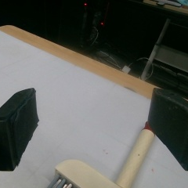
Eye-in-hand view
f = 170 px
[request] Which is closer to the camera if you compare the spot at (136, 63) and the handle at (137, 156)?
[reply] The handle at (137, 156).
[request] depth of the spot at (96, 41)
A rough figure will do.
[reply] 2.0 metres.
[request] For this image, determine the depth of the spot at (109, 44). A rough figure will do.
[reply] 2.0 metres.
